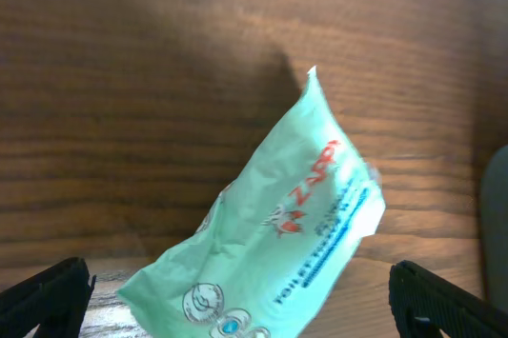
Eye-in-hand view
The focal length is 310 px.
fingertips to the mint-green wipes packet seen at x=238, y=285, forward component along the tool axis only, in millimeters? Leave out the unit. 7
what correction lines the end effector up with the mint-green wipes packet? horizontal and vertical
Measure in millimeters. right 1 and down 11
